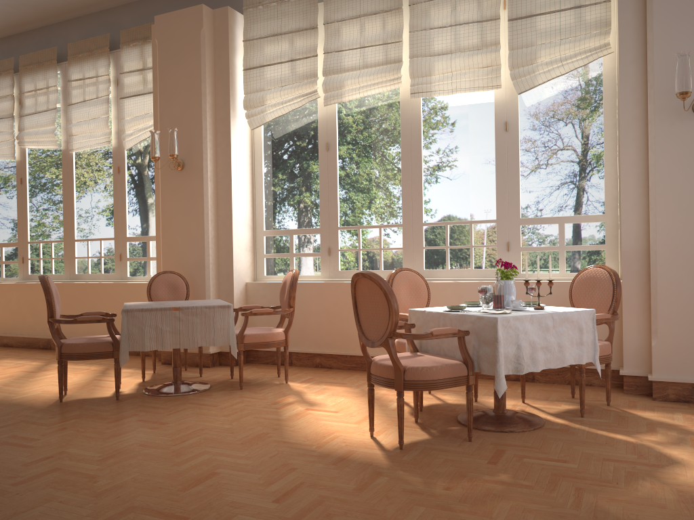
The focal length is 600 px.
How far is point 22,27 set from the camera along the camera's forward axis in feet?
24.7

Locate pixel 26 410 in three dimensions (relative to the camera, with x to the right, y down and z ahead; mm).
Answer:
(-2200, 984, 4120)

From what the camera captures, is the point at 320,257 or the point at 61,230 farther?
the point at 61,230

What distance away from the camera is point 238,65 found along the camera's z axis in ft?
19.3

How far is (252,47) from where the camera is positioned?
229 inches

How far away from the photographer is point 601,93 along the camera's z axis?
4.66m

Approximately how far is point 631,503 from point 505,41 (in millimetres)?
3816

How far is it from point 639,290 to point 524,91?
175 centimetres

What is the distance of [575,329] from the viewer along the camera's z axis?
3404 mm

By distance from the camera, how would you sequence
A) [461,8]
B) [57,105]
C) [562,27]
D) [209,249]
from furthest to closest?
[57,105]
[209,249]
[461,8]
[562,27]

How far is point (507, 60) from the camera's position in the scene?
496cm

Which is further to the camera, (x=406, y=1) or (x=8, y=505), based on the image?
(x=406, y=1)

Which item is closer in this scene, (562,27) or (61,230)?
(562,27)

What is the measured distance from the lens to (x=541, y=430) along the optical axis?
3.42m

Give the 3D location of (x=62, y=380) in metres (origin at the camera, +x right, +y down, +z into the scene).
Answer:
(-2.06, 0.82, 4.35)

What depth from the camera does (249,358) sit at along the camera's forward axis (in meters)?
5.93

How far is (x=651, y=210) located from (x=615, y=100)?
1.03 m

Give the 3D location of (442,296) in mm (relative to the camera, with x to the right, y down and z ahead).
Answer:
(803, 250, 5068)

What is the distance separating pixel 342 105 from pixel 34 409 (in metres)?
3.59

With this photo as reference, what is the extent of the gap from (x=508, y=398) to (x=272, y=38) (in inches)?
153

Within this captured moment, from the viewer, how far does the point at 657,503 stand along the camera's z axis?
2373 millimetres

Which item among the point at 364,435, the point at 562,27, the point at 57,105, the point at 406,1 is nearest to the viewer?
the point at 364,435

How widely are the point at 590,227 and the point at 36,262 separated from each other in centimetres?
642
